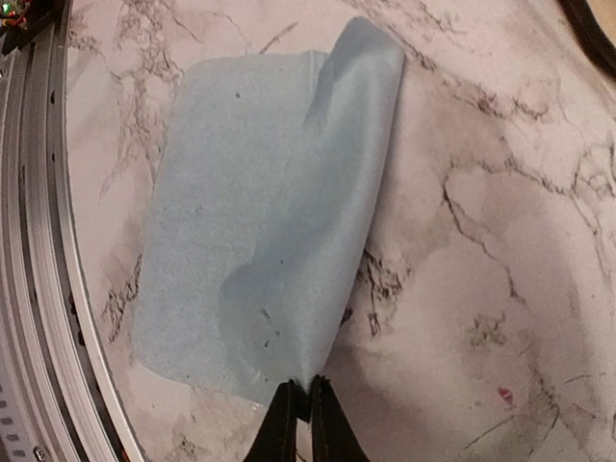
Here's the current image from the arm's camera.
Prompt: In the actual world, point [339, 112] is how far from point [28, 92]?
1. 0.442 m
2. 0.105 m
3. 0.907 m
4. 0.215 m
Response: 4

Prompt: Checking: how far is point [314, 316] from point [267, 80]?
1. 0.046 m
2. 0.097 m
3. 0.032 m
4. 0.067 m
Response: 2

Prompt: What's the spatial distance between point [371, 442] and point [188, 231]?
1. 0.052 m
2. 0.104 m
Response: 2

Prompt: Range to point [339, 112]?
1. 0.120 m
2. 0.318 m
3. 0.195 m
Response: 1

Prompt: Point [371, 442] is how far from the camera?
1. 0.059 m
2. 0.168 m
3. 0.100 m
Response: 3

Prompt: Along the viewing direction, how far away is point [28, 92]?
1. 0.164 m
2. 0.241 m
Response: 1

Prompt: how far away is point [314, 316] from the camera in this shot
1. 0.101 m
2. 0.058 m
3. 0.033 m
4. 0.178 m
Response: 1

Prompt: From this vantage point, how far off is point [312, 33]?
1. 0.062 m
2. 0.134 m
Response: 2

